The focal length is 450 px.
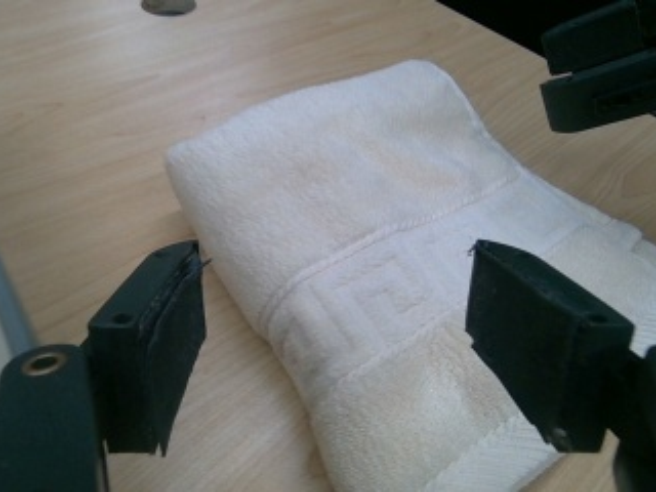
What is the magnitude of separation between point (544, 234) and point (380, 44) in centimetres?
25.7

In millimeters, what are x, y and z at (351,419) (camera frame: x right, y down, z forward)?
(7, 57, 146)

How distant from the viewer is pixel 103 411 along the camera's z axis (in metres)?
0.067

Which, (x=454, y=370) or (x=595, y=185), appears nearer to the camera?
(x=454, y=370)

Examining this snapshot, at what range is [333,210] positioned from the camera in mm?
191

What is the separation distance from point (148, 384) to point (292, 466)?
0.397 feet

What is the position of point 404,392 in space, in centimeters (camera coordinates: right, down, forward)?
(2.6, 5.0, 15.3)

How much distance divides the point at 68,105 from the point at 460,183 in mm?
255

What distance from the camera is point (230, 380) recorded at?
0.188m

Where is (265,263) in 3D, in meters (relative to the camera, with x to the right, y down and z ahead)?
(-0.025, 0.007, 0.177)

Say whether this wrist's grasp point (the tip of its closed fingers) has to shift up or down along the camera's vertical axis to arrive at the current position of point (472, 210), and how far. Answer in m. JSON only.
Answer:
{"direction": "up", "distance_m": 0.024}

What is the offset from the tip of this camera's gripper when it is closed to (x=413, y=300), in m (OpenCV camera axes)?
(0.032, 0.013, 0.061)

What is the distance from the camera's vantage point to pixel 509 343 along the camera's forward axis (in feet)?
0.283

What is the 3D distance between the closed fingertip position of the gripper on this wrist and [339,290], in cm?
5.8

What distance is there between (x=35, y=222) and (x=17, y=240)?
0.045 feet

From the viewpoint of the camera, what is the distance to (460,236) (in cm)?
20.1

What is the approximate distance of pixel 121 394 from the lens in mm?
67

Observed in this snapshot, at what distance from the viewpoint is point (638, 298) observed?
0.197 metres

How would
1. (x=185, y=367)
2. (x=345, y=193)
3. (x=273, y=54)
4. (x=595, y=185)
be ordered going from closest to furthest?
(x=185, y=367) < (x=345, y=193) < (x=595, y=185) < (x=273, y=54)

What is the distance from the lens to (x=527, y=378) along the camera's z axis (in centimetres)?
8.1

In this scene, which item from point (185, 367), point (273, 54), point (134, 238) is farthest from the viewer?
point (273, 54)

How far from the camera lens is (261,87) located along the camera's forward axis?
0.329 m

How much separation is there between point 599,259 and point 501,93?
0.679 feet

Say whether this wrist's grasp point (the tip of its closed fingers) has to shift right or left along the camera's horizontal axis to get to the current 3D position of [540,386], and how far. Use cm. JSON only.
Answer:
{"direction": "right", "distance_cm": 3.6}
